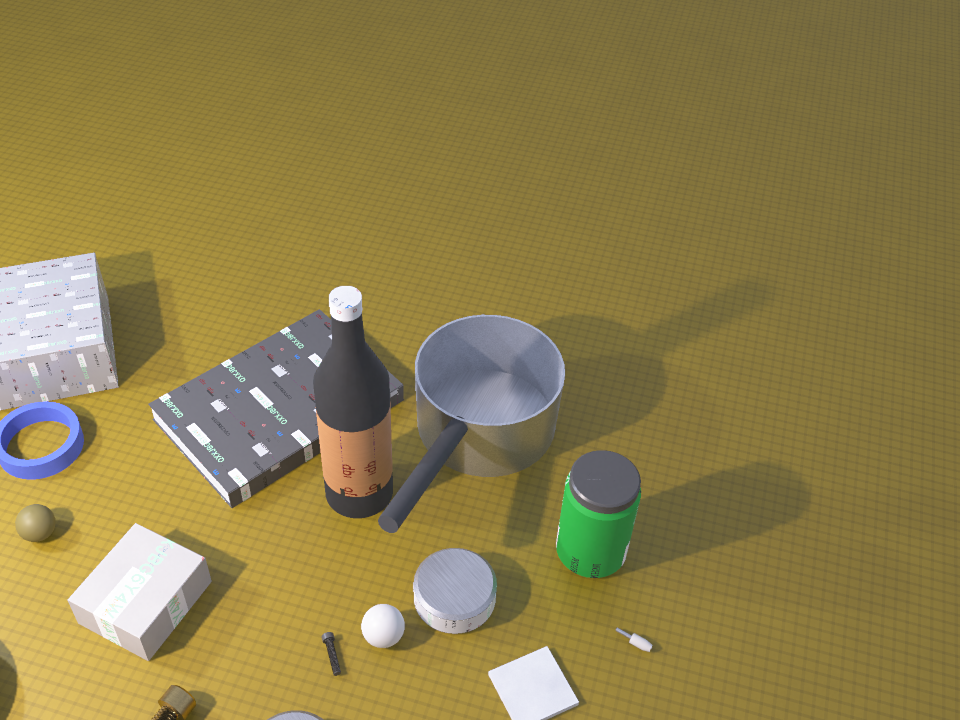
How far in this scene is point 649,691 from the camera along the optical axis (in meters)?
1.079

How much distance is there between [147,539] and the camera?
1.121 metres

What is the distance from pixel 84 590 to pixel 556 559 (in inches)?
19.00

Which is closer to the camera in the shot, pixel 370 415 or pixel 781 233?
pixel 370 415

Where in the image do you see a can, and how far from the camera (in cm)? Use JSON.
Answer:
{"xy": [455, 590], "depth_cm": 110.8}

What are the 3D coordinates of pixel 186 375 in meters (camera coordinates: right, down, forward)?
(-0.359, 0.019, 1.338)

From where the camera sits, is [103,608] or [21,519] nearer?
[103,608]

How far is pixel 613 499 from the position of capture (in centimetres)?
107.3

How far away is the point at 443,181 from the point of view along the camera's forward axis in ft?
5.302

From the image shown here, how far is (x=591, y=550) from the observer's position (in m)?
1.120

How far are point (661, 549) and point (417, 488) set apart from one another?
0.946ft

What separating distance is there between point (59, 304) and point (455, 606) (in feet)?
1.984

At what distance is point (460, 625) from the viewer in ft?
3.600

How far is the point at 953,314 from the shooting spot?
146.3 centimetres

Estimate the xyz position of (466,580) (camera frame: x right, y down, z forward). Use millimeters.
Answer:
(-14, 225, 1116)

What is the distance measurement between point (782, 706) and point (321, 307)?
0.738 meters

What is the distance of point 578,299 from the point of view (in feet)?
4.774

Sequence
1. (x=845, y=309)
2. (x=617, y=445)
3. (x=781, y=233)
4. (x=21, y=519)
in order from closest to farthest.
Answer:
(x=21, y=519)
(x=617, y=445)
(x=845, y=309)
(x=781, y=233)
